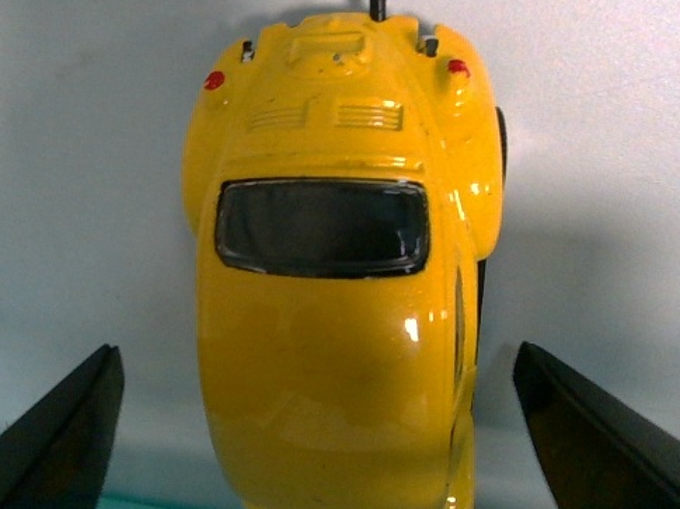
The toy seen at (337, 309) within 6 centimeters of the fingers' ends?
Yes
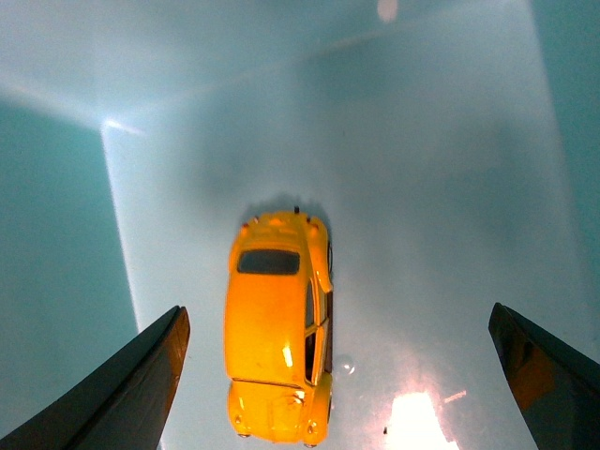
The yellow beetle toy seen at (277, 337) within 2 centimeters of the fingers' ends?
No
